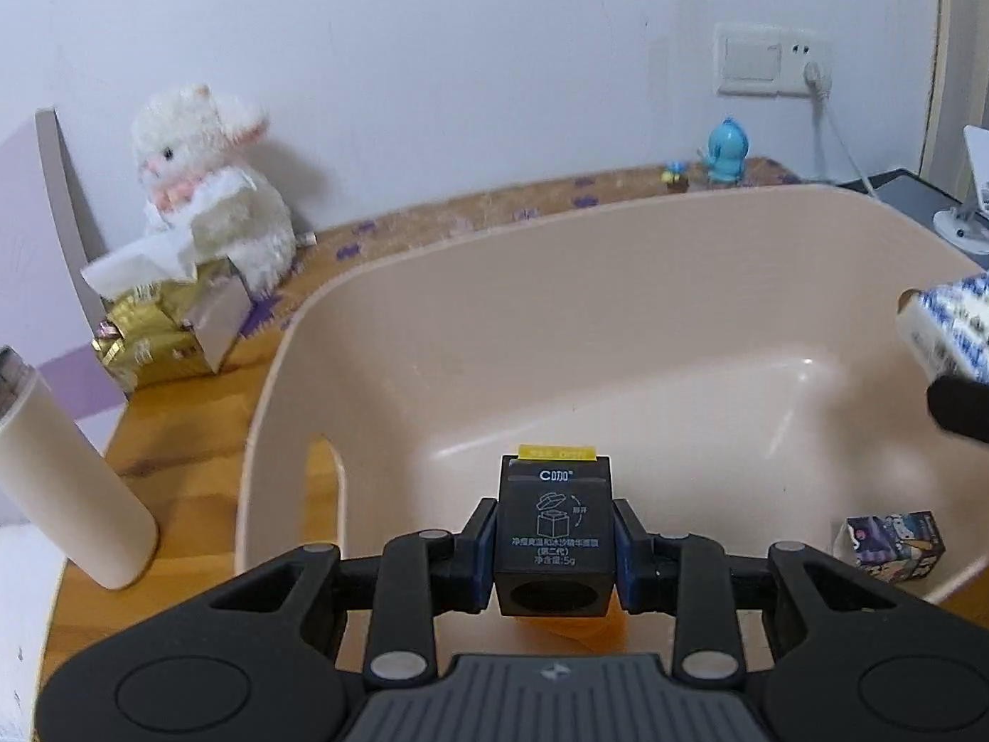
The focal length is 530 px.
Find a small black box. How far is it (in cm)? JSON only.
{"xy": [555, 532], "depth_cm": 13.3}
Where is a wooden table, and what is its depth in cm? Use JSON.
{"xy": [177, 432], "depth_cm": 32.7}
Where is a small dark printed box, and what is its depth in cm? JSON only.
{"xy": [896, 546], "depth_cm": 18.7}
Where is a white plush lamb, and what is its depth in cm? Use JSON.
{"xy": [205, 183], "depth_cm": 37.8}
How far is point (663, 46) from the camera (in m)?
0.495
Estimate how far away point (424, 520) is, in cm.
25.8
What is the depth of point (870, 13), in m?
0.480
